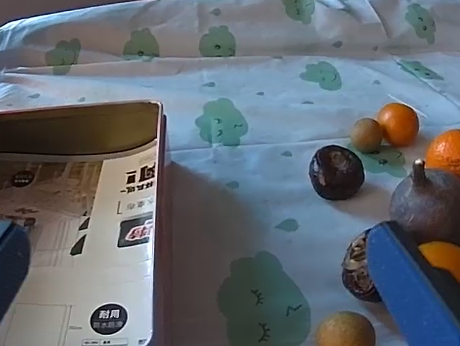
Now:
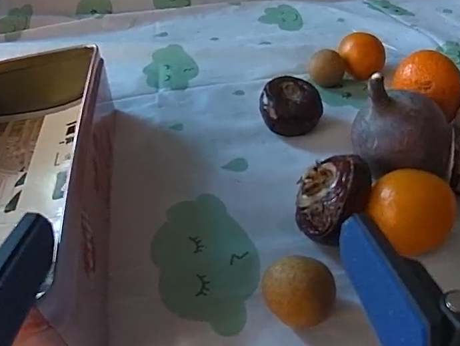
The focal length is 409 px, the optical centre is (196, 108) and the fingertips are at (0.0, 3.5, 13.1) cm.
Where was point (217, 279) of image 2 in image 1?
[275, 327]
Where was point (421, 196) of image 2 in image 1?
[447, 256]
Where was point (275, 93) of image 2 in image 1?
[324, 161]
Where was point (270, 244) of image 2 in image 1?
[319, 299]
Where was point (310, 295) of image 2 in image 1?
[357, 345]
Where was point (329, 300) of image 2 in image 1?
out of view
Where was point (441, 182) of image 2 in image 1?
out of view
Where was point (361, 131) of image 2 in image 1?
[399, 205]
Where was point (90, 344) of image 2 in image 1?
out of view
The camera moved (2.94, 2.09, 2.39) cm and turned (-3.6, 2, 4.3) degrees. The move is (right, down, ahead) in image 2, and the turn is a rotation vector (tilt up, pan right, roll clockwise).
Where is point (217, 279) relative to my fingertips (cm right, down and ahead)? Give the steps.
In image 1: (275, 327)
Lens distortion: too large to triangulate
Depth ≈ 15.0 cm
Right of the camera ≈ 0.8 cm
Down from the camera ≈ 6.7 cm
Offset = (right, down, depth) − fingertips = (0.8, 6.7, 15.0) − (0.0, 3.5, 13.1) = (0.8, 3.2, 1.9) cm
Would the fingertips close on that exact spot? no
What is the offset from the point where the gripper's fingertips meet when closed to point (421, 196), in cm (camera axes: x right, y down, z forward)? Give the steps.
In image 1: (447, 256)
Lens distortion: too large to triangulate
Depth ≈ 13.6 cm
Right of the camera ≈ 8.5 cm
Down from the camera ≈ 3.3 cm
Offset = (right, down, depth) − fingertips = (8.5, 3.3, 13.6) − (0.0, 3.5, 13.1) = (8.5, -0.2, 0.5) cm
Would the fingertips close on that exact spot? no
